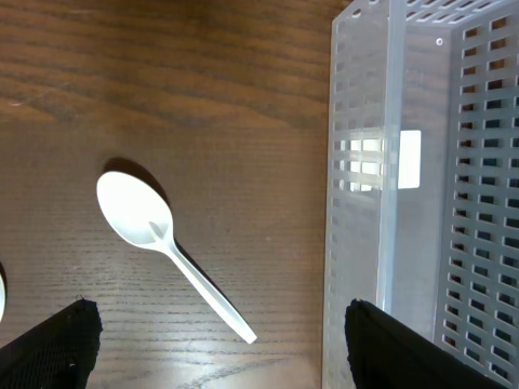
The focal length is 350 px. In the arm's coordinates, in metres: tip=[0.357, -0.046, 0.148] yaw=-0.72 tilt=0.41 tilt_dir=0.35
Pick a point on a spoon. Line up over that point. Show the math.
Spoon: pixel (135, 210)
Where the gripper would land: (173, 221)
Gap right in the image ≈ -0.025 m
Gap up in the image ≈ 0.009 m
Image right, in the arm's axes = (cos(yaw), sin(yaw)) = (cos(-0.72), sin(-0.72)) = (0.752, -0.659)
Image up, in the arm's axes = (-sin(yaw), cos(yaw)) = (0.659, 0.752)
Move = gap right × image right + gap up × image up = -0.025 × (0.752, -0.659) + 0.009 × (0.659, 0.752) = (-0.013, 0.023) m
Goal = tip + move = (0.357, -0.046) + (-0.013, 0.023) = (0.344, -0.023) m
Distance to move = √((-0.013)² + 0.023²) = 0.026 m
Lined up before the move (within 0.02 m)? 0.026 ≥ 0.02, so no
